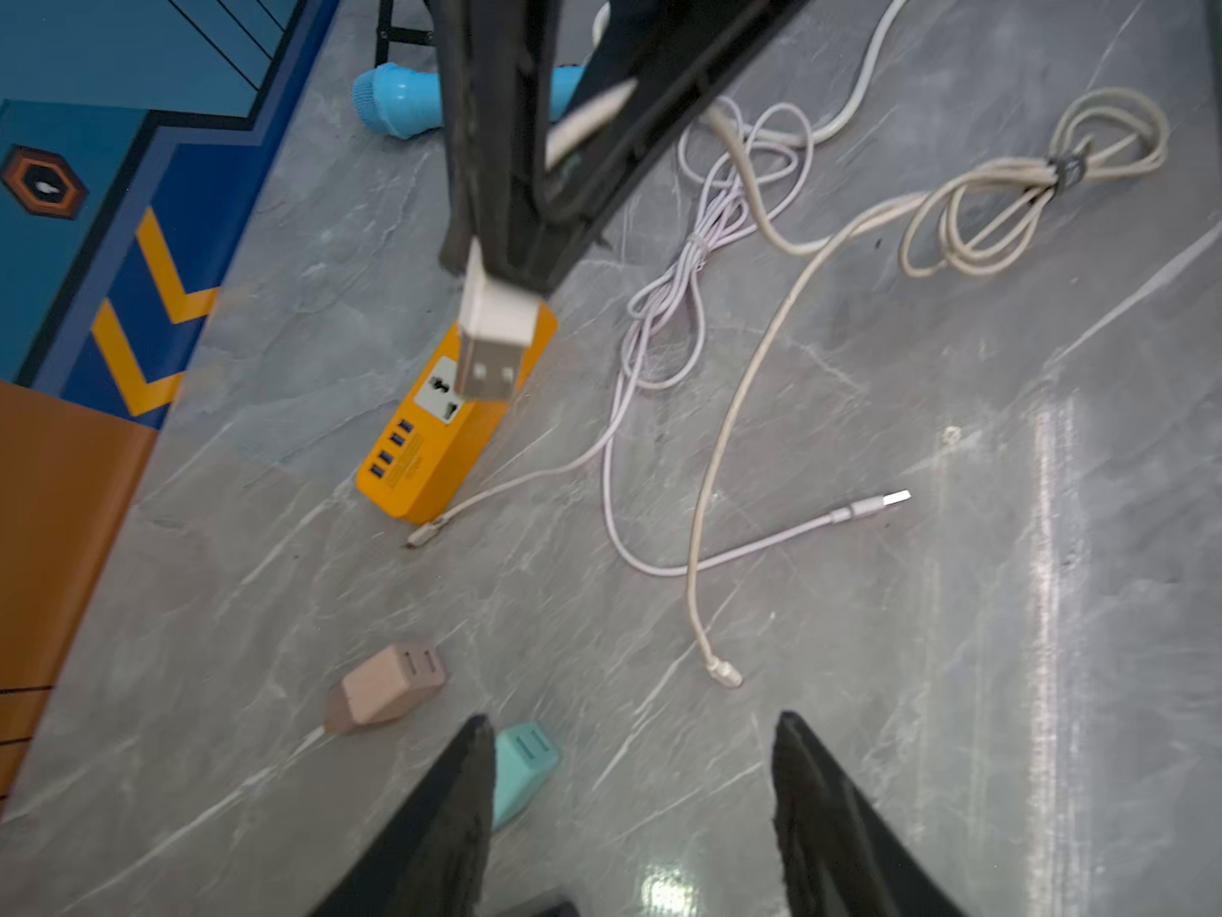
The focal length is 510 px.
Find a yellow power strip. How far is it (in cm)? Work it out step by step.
Location: (435, 437)
Edge pixels: (400, 405), (479, 455)
Span in the image = √((479 − 400)² + (455 − 405)²) = 93 px
Physical span ≈ 5.8 cm
Depth = focal length × physical span / span in the image = 510 × 5.8 / 93 = 31.8 cm
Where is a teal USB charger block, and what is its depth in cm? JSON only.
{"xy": [527, 756], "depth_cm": 24.7}
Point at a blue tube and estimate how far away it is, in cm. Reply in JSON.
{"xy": [395, 93], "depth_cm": 40.9}
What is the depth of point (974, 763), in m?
0.230
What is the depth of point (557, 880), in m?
0.259
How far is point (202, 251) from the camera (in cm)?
48.0
